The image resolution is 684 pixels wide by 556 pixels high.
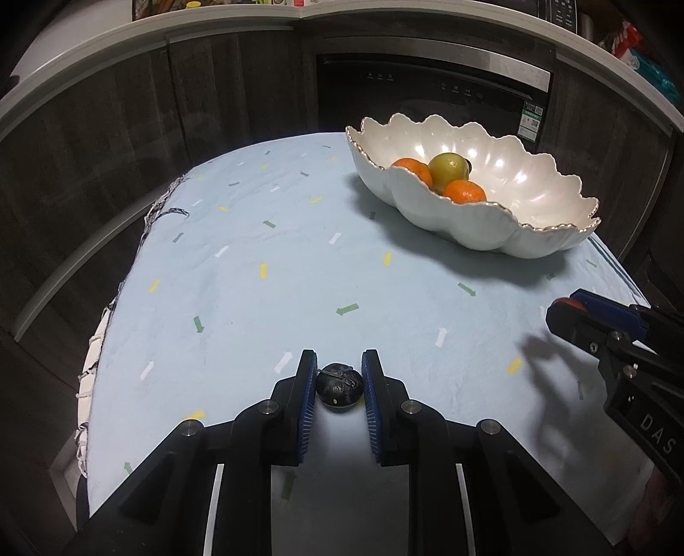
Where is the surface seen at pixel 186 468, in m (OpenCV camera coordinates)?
(-0.039, 0.046, 0.047)

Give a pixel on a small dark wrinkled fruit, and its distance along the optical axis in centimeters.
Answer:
[340,388], 11.4 centimeters

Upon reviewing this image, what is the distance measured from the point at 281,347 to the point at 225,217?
0.538 ft

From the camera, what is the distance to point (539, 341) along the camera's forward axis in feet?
0.46

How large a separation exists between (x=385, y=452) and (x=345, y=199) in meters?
0.24

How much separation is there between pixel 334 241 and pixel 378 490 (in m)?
0.18

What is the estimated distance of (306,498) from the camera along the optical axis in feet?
0.30

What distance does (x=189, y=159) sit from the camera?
45.3cm

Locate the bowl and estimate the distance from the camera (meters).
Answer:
[484, 230], 0.150 meters

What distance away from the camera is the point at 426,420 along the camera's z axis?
7.0 cm

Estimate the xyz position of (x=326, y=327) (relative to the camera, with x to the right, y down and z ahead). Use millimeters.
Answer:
(-6, 22, 158)

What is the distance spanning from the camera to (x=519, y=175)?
0.26 meters

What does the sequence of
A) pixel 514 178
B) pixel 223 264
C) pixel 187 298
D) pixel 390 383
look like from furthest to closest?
pixel 514 178 → pixel 223 264 → pixel 187 298 → pixel 390 383

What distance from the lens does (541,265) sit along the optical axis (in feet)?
0.63

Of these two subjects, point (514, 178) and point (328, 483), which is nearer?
point (328, 483)

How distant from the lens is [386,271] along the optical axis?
189 millimetres

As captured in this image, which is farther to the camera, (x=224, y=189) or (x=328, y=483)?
(x=224, y=189)

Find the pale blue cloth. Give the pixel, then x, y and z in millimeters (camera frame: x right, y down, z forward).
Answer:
[264, 299], at (-49, 6, 172)

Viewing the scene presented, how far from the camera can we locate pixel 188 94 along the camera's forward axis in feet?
1.16

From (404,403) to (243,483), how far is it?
5.7cm
